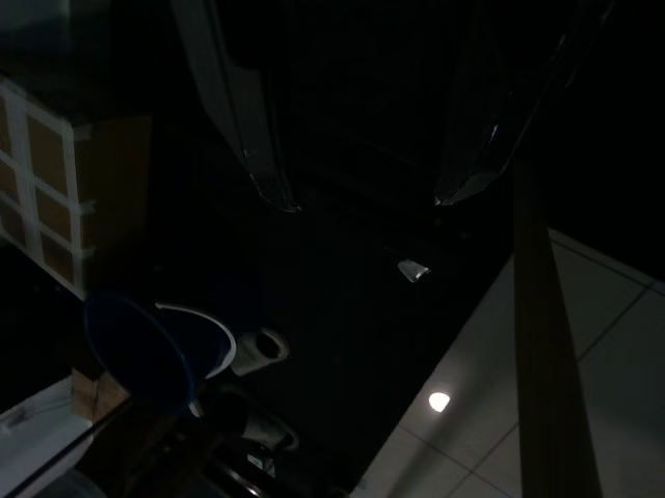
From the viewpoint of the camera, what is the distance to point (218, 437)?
1034 mm

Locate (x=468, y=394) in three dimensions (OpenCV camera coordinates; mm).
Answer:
(293, 299, 892)

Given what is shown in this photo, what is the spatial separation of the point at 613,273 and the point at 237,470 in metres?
0.977

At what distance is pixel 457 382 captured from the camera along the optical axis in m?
0.891

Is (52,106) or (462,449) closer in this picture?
(52,106)

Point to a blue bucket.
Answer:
[145, 348]

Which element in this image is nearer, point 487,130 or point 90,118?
point 487,130

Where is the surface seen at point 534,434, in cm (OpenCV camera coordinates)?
(14.3, 12.6, 29.1)

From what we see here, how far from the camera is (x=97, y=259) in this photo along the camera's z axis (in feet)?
2.565

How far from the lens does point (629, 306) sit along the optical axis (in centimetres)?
68.9

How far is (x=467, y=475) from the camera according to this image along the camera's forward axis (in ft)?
3.230

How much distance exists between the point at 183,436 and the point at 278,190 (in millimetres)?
1085

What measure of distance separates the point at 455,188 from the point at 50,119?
2.525ft

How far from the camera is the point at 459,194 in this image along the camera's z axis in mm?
100

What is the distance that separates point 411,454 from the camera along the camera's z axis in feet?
3.405

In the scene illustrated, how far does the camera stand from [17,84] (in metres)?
0.689

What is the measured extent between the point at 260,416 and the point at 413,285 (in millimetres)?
620

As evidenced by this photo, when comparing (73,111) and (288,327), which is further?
(288,327)
